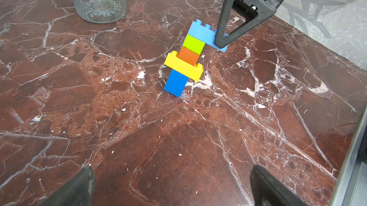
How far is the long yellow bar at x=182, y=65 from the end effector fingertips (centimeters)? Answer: Approximately 18.8 centimeters
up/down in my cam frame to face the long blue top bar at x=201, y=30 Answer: Up
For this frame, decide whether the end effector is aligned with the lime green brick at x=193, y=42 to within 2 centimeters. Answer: No
